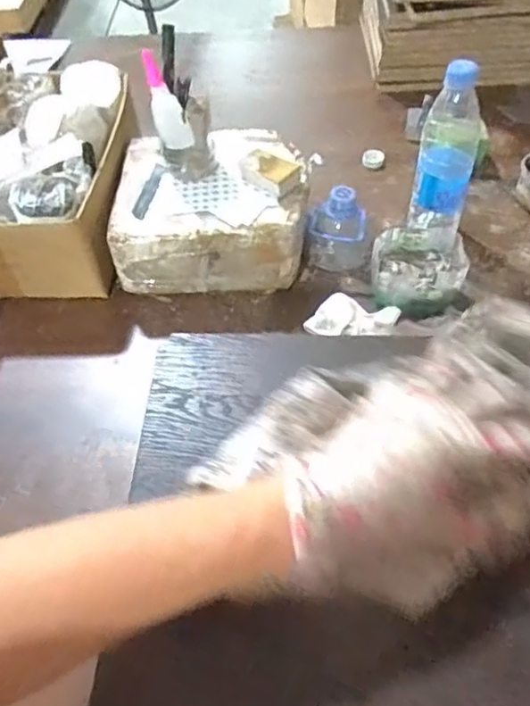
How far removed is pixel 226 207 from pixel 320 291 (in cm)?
15.3

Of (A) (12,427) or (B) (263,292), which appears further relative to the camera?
(B) (263,292)

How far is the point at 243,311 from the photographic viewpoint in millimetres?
723

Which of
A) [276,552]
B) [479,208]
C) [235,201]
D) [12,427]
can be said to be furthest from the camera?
[479,208]

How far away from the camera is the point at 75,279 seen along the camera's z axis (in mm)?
727

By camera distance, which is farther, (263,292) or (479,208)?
(479,208)

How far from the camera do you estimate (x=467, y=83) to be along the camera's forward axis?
650 millimetres

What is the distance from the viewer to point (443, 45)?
937mm

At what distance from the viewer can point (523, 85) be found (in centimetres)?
98.8

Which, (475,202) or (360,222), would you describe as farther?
(475,202)

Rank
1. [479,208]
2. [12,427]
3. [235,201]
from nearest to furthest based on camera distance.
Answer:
[12,427] → [235,201] → [479,208]

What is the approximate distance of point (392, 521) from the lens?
0.293 meters

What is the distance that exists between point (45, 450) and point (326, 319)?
13.33 inches

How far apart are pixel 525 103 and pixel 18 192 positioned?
77.7cm

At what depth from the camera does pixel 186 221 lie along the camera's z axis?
0.685m

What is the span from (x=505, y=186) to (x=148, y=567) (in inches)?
29.93

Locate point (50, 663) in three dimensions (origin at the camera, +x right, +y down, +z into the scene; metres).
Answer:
(-0.097, 0.140, 0.260)

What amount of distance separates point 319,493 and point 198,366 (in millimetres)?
171

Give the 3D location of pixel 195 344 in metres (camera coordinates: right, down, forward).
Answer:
(-0.053, -0.006, 0.455)

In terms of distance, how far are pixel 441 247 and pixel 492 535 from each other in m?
0.449

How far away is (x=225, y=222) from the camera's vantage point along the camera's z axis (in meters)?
0.676

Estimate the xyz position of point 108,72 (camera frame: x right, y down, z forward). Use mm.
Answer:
(-210, -375, 818)

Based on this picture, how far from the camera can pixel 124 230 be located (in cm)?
67.8
